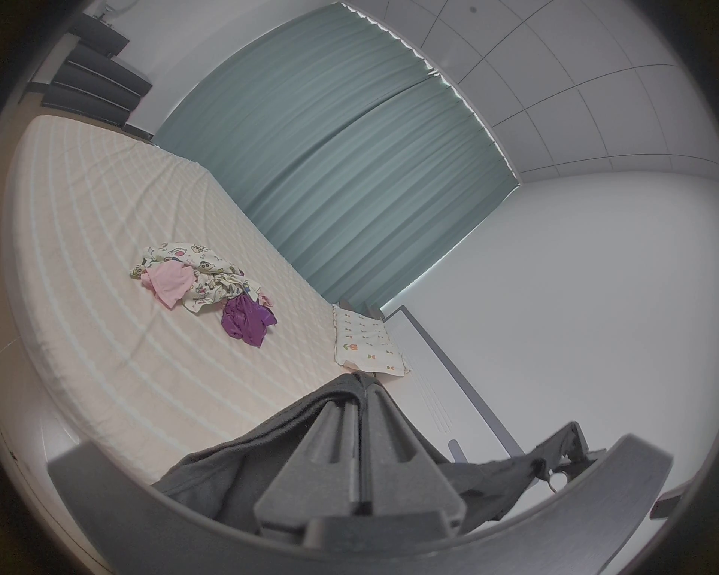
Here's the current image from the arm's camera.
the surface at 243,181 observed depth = 151 cm
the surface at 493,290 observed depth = 104 cm
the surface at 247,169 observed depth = 148 cm
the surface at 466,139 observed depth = 159 cm
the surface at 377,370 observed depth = 99 cm
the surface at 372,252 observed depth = 184 cm
